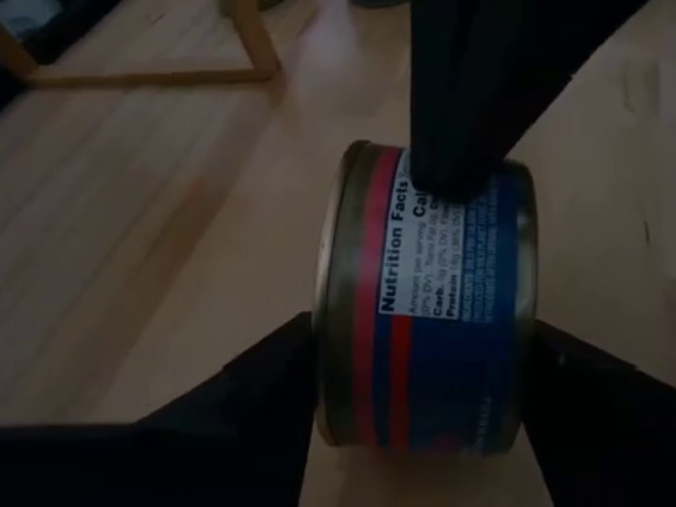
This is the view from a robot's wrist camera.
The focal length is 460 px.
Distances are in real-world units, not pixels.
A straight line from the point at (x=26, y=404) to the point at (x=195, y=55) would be twenty-seven centimetres long.
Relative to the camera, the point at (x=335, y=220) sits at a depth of nine centimetres.
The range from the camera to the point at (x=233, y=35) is thirty-seven centimetres.
